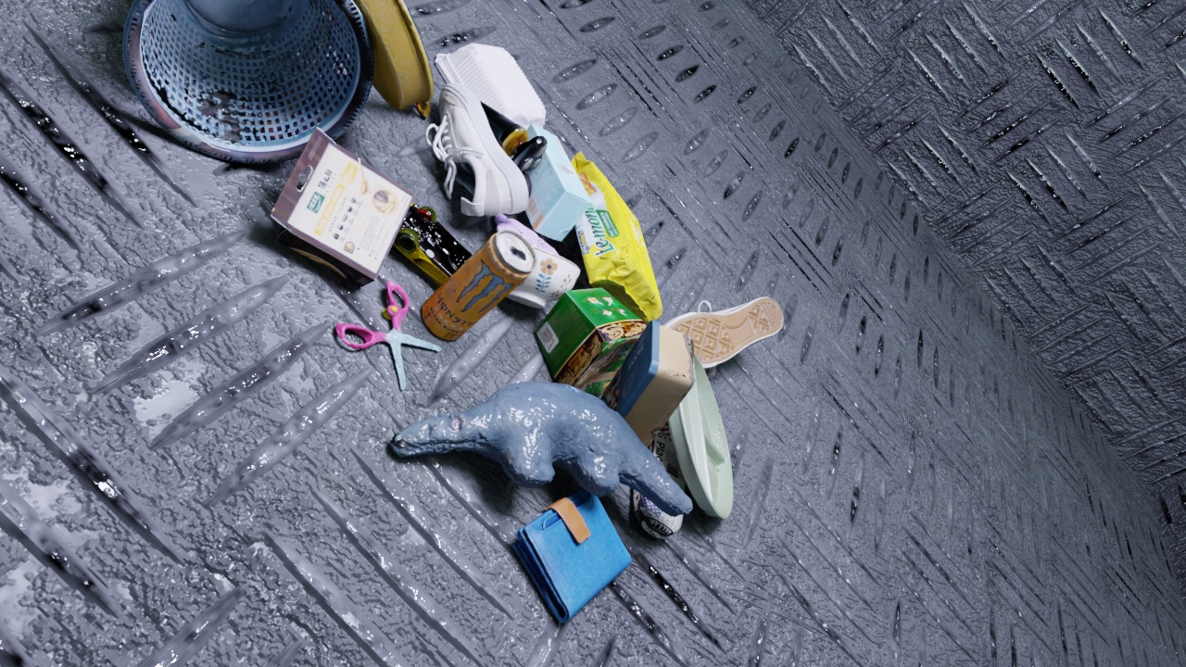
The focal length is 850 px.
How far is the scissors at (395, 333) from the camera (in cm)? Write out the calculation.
Opposite edges: (345, 323), (400, 390)
Physical size parallel to the image plane ≈ 9.3 cm
Apparent size = √((400 − 345)² + (390 − 323)²) = 87 px
Depth = focal length × physical size / apparent size = 850 × 9.3 / 87 = 90.9 cm
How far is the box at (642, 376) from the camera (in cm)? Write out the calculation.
Opposite edges: (684, 334), (625, 421)
Physical size parallel to the image plane ≈ 12.5 cm
Apparent size = √((684 − 625)² + (421 − 334)²) = 105 px
Depth = focal length × physical size / apparent size = 850 × 12.5 / 105 = 101.2 cm
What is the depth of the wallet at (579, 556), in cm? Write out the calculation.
Opposite edges: (548, 507), (598, 593)
Physical size parallel to the image plane ≈ 10.6 cm
Apparent size = √((598 − 548)² + (593 − 507)²) = 99 px
Depth = focal length × physical size / apparent size = 850 × 10.6 / 99 = 91.0 cm
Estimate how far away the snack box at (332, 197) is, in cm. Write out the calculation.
Opposite edges: (287, 179), (393, 240)
Physical size parallel to the image plane ≈ 12.9 cm
Apparent size = √((393 − 287)² + (240 − 179)²) = 122 px
Depth = focal length × physical size / apparent size = 850 × 12.9 / 122 = 89.9 cm
